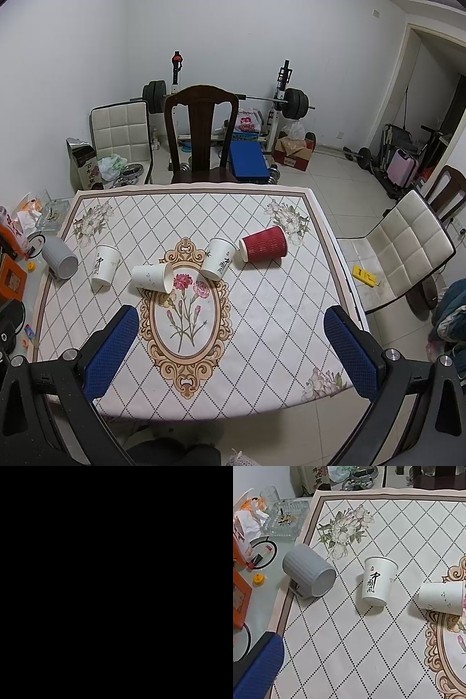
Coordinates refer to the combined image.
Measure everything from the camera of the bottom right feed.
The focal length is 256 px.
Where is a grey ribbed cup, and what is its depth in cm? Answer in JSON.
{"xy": [308, 576], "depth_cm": 50.8}
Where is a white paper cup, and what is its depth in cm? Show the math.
Pixel: (378, 580)
Endpoints: (376, 607), (381, 556)
Span in the image = sqrt((381 - 376)^2 + (607 - 556)^2) = 51 px
True span: about 10.4 cm
Depth = focal length * true span / span in the image = 256 * 10.4 / 51 = 52.2 cm
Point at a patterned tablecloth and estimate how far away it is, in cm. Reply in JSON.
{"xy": [385, 672], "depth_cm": 45.2}
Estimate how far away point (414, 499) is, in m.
0.73
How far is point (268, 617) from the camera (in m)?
0.54
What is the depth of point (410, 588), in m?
0.56
